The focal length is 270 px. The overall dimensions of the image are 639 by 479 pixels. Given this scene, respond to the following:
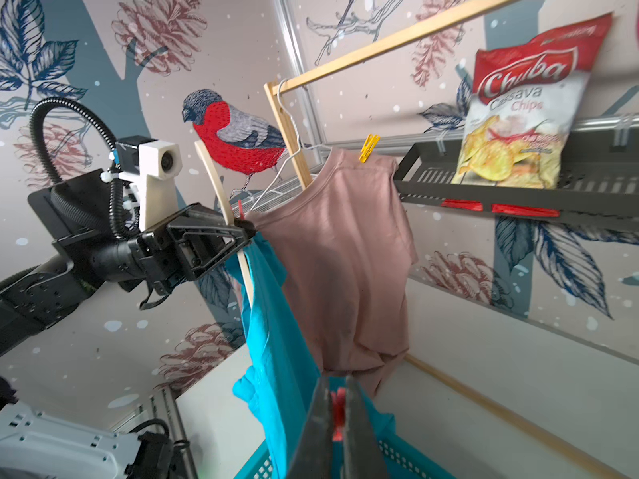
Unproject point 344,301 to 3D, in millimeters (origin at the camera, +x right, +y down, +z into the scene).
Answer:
(55, 123, 579)

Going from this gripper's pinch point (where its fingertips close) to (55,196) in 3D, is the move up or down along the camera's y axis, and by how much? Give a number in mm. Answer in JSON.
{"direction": "up", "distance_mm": 90}

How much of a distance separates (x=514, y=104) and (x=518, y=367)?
477 mm

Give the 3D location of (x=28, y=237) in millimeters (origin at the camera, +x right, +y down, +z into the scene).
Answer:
(-597, -5, 586)

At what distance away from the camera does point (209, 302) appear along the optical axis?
2.758 feet

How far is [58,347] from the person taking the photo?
65.6 centimetres

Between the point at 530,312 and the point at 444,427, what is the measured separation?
36.0 cm

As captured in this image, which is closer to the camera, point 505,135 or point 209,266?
point 209,266

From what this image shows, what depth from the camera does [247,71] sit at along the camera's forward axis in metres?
0.78

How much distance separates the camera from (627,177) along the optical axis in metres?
0.36

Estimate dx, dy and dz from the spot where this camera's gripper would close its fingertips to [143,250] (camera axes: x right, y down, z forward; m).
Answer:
(-0.179, -0.039, 0.181)

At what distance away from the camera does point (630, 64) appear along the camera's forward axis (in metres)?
0.36

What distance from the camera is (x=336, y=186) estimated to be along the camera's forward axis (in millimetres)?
526

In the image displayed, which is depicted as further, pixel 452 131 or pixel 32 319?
pixel 452 131

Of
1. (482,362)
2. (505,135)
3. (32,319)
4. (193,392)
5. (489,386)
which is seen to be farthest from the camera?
(193,392)

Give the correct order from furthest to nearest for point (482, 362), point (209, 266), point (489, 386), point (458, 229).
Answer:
point (458, 229)
point (482, 362)
point (489, 386)
point (209, 266)

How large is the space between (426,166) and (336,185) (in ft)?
0.81

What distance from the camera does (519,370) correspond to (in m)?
0.53

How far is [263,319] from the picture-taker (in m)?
0.24

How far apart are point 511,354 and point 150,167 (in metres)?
0.71

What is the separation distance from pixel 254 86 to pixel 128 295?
0.63 meters

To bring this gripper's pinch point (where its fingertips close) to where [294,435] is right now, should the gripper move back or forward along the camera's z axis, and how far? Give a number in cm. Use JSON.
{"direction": "forward", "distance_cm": 10.8}

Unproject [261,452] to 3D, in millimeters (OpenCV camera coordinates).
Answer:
(-96, 335, 463)

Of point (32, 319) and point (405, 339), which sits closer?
point (32, 319)

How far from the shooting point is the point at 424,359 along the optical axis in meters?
0.62

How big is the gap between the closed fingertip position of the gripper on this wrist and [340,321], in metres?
0.51

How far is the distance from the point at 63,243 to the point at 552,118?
0.65m
